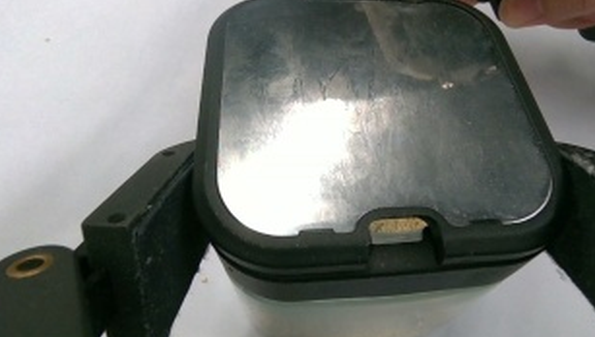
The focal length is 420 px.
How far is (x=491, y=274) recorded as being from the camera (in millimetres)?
78

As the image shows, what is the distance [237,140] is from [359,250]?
0.101ft

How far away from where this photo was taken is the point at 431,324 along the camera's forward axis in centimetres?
13.0

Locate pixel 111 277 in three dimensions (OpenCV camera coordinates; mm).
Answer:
(-30, 18, 72)

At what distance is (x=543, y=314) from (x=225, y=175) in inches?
5.60

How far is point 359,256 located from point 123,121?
0.158m

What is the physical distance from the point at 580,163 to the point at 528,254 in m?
0.023

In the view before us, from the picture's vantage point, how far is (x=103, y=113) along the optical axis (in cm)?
19.9

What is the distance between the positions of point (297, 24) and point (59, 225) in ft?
0.420

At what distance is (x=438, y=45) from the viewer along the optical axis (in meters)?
0.093

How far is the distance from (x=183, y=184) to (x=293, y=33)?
4.1 cm

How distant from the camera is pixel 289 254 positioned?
2.78 inches

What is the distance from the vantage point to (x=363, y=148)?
0.261 ft

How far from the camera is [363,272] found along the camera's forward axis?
7.3cm

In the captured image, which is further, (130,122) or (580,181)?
(130,122)

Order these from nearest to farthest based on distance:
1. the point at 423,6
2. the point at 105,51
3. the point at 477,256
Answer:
the point at 477,256
the point at 423,6
the point at 105,51

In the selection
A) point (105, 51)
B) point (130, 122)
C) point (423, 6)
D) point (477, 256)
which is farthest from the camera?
point (105, 51)

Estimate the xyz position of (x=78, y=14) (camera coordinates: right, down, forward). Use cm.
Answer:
(-11.8, -8.4, 23.6)

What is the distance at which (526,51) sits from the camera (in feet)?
0.771

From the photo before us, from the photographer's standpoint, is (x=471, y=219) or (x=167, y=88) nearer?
(x=471, y=219)

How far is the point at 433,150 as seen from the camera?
79mm

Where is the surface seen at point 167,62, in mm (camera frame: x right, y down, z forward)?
(-65, -54, 218)
